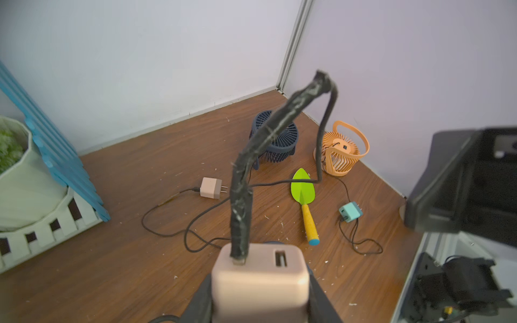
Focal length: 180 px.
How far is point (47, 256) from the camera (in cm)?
31.9
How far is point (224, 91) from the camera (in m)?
0.62
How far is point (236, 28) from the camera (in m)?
0.50
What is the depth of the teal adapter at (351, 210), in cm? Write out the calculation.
Actual span ≈ 5.2 cm
Edges: (342, 216), (359, 207)
Span in pixels = sqrt((359 - 342)^2 + (216 - 207)^2) = 19 px
Depth = focal length * actual span / span in pixels = 180 * 5.2 / 19 = 49.3 cm
